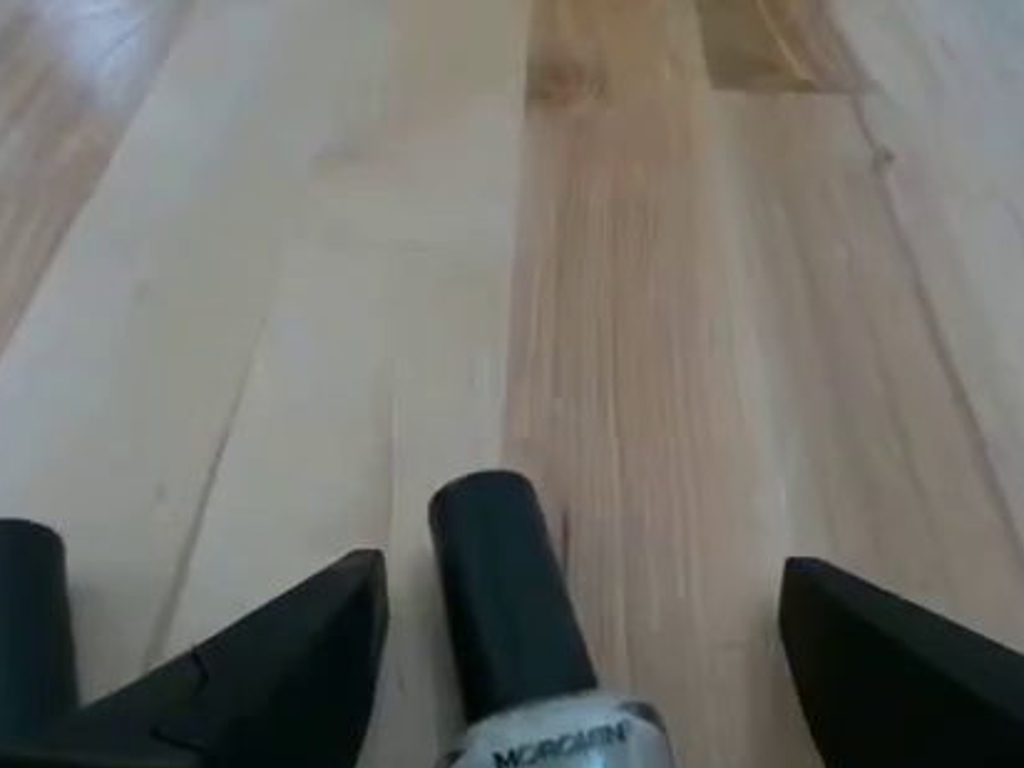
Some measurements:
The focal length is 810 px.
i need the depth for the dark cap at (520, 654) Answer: 9.4 cm.
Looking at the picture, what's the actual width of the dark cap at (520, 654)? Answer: 1.5 cm.
